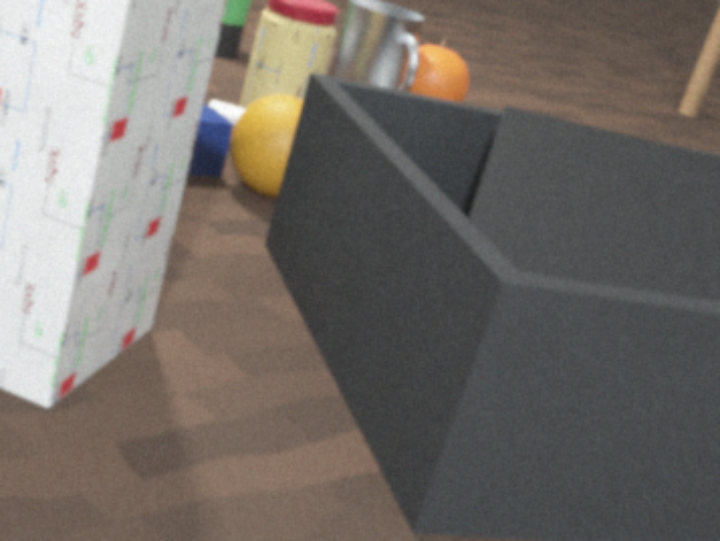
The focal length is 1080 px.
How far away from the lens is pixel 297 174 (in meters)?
0.673

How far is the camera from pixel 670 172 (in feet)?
2.070

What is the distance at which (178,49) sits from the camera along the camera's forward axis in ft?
1.529

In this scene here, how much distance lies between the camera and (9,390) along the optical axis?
0.471m

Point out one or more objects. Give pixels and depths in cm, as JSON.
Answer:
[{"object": "jar", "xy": [289, 45], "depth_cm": 94.2}]

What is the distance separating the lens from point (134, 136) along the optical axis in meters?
0.453

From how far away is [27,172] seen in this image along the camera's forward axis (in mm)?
436

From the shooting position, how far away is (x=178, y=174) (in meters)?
0.521
